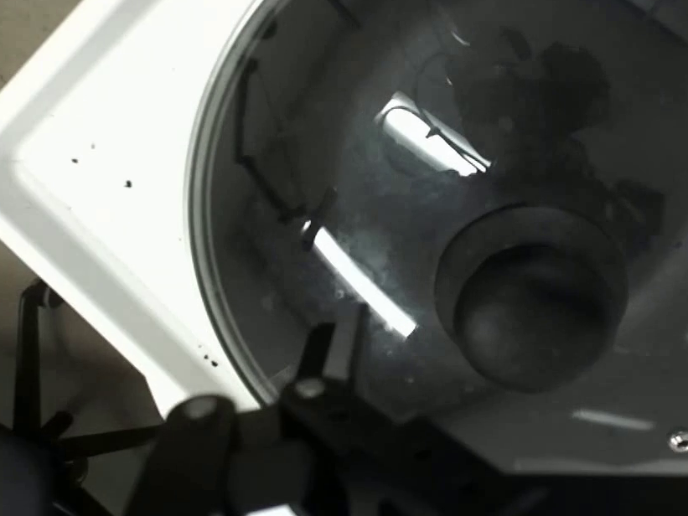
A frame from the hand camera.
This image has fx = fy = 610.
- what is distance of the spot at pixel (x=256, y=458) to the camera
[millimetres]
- 111 mm
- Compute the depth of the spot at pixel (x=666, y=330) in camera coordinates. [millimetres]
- 272 mm
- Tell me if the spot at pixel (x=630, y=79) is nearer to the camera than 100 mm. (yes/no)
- no
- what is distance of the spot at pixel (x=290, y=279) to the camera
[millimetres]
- 324 mm
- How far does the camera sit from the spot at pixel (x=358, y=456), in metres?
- 0.095 m
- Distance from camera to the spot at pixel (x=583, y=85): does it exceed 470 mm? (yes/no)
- no
